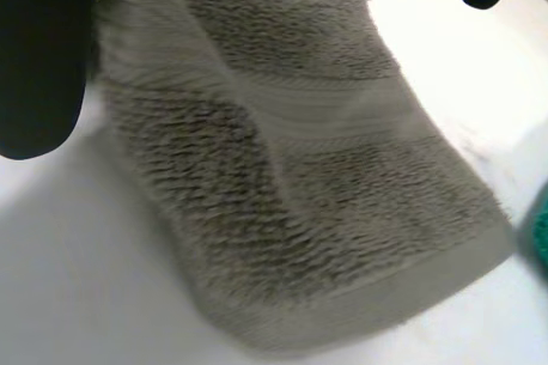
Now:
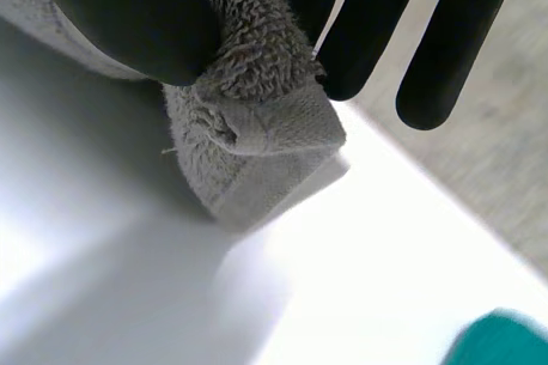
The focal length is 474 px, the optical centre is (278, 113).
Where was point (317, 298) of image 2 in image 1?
[448, 83]
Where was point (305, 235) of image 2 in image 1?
[430, 30]
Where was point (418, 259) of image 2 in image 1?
[540, 68]
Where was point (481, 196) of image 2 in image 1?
out of view
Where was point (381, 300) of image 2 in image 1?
[507, 95]
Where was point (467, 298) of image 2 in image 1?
out of view
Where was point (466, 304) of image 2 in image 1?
out of view
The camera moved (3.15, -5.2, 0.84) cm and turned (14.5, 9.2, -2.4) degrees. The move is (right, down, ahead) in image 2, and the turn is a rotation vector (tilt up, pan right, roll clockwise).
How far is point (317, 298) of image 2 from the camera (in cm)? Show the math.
In image 1: (448, 83)
Lens distortion: small
With the camera's turn undone = (448, 83) rotated by (-14.5, -9.2, 2.4) degrees = (367, 208)
Shift in y = 208 - 298 = -90 px
Pixels from centre = 208 - 113 = 95 px
Depth = (focal length * move down - pixels from centre * move ahead) / shift = (474 * (-5.2) - 95 * 0.84) / (-90) = (-2464.8 - 79.8) / (-90) = -2544.6 / (-90) = 28.3 cm
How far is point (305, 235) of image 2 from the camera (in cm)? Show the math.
In image 1: (430, 30)
Lens distortion: small
With the camera's turn undone = (430, 30) rotated by (-14.5, -9.2, 2.4) degrees = (349, 156)
Shift in y = 156 - 235 = -79 px
Pixels from centre = 156 - 113 = 43 px
Depth = (focal length * move down - pixels from centre * move ahead) / shift = (474 * (-5.2) - 43 * 0.84) / (-79) = (-2464.8 - 36.12) / (-79) = -2500.92 / (-79) = 31.7 cm
